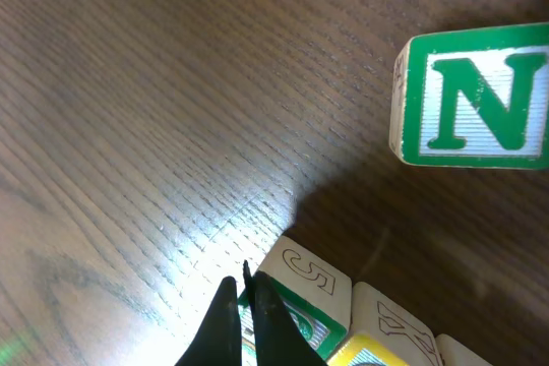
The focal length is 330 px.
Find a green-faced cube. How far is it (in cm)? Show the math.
Position in the image: (478, 101)
Endpoints: (477, 29), (477, 167)
Span in the image = 167 - 29 = 138 px
Physical span ≈ 2.9 cm
Depth = focal length * physical span / span in the image = 330 * 2.9 / 138 = 6.9 cm
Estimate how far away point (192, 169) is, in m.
0.129
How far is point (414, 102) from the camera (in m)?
0.073
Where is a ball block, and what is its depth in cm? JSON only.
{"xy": [313, 286], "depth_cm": 9.9}
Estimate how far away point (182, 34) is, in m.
0.120
